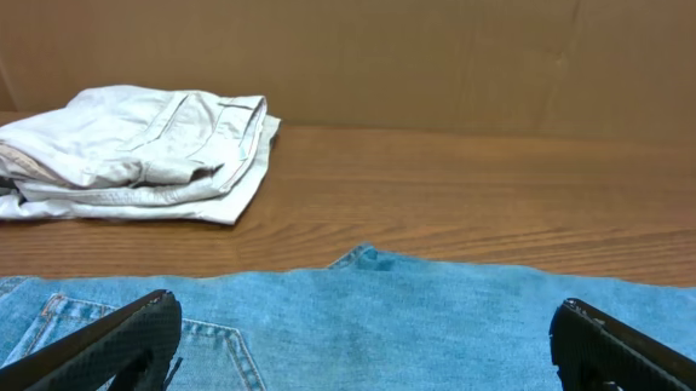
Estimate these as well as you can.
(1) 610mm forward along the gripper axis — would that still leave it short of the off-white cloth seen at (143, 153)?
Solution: No.
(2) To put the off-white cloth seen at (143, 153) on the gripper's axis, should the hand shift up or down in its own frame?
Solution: Down.
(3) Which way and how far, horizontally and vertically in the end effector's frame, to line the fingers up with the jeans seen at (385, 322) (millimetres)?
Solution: 13mm right, 162mm down.
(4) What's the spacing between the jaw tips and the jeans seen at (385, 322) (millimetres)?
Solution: Approx. 220mm.
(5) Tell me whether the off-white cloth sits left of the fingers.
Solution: Yes.
